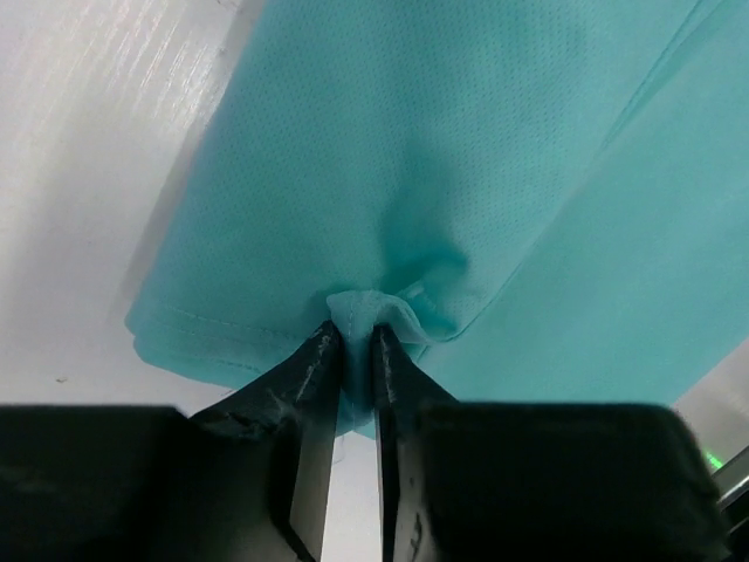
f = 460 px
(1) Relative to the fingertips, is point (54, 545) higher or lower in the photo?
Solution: Lower
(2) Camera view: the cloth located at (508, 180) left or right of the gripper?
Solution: Right
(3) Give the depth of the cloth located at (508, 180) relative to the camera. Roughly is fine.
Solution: 0.13 m
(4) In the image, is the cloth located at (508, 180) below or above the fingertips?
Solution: Above
